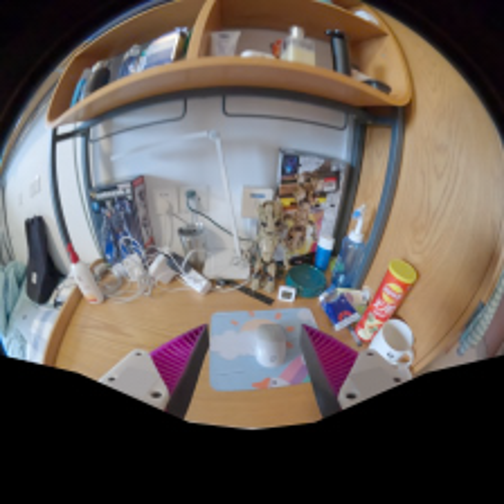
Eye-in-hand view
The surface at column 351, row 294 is 23 mm above the table.
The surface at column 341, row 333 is 0 mm above the table.
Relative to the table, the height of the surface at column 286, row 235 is 119 mm.
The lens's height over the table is 397 mm.
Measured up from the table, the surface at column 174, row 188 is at 249 mm.
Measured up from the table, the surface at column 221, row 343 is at 0 mm.
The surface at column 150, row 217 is 155 mm above the table.
